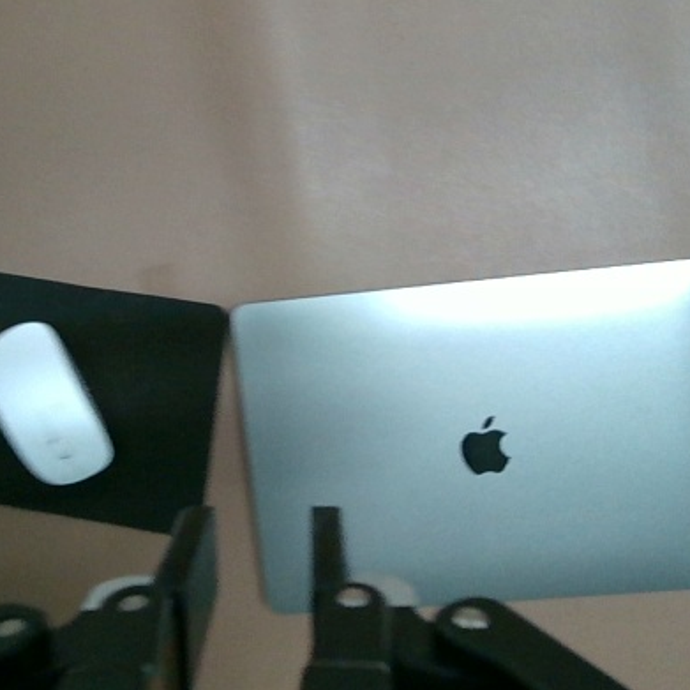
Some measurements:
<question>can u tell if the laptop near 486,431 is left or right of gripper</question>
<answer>right</answer>
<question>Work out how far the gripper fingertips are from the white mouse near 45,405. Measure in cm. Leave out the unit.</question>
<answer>31.9</answer>
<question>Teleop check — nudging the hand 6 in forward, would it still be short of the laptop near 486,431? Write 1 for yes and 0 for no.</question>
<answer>1</answer>
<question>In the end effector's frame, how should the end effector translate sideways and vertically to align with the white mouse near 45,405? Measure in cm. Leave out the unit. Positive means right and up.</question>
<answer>-15.9, -3.8</answer>
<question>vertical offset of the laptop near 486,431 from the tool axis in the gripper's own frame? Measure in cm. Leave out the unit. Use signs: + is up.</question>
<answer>-5.3</answer>
